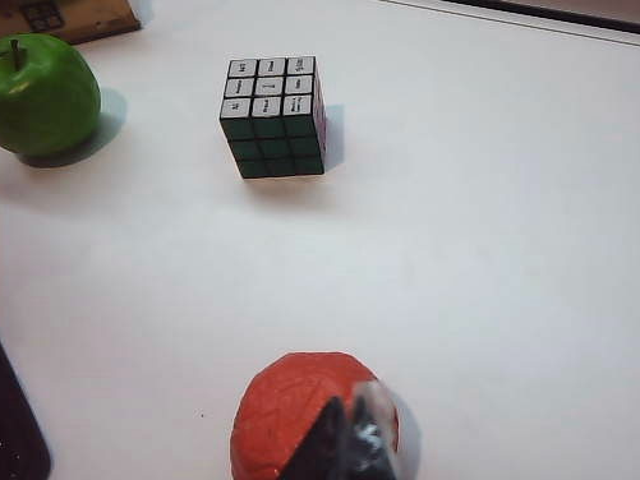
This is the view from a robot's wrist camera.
**If the image were rotated 180 degrees, which side would the black phone be on, right or left?**
right

**If the gripper pushed the black phone sideways away from itself, which way would the black phone slide, left or right, from the camera's view?**
left

**If you crop this photo from the bottom edge upward, is the black phone the last of the two to be cut away, compared with the glossy green apple?**
no

